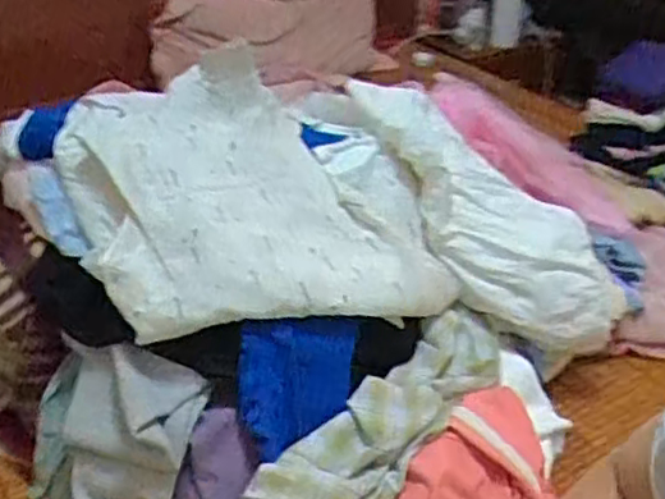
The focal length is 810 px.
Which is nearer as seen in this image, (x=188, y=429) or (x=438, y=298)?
(x=188, y=429)

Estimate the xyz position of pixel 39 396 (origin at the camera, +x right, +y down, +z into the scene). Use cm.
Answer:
(-41.1, 20.5, 112.7)

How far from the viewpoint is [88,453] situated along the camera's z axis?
1.024 metres

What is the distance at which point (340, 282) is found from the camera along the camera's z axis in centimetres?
107.1

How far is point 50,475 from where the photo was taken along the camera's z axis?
41.63 inches

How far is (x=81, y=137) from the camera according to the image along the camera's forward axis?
44.00 inches

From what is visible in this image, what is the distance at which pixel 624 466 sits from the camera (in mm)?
423

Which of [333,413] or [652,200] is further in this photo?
[652,200]

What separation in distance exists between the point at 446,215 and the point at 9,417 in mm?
708

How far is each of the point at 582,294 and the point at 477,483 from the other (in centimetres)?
34.1

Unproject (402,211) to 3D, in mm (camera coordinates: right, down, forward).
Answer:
(103, -56, 1214)

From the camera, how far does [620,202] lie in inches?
64.99

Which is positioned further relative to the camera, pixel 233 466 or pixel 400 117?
pixel 400 117

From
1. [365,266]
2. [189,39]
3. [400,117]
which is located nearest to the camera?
[365,266]

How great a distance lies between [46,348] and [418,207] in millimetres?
575

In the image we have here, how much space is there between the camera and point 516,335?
1.239 m

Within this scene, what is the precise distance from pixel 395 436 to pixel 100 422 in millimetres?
372

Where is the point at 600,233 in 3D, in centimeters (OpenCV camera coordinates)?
(44.8, -2.7, 138.1)

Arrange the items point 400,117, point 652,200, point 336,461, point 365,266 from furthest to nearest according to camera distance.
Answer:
1. point 652,200
2. point 400,117
3. point 365,266
4. point 336,461

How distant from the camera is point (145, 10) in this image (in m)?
2.132

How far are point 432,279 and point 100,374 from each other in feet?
1.540

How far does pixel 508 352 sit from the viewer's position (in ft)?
4.059

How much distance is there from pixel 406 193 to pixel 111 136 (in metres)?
0.442
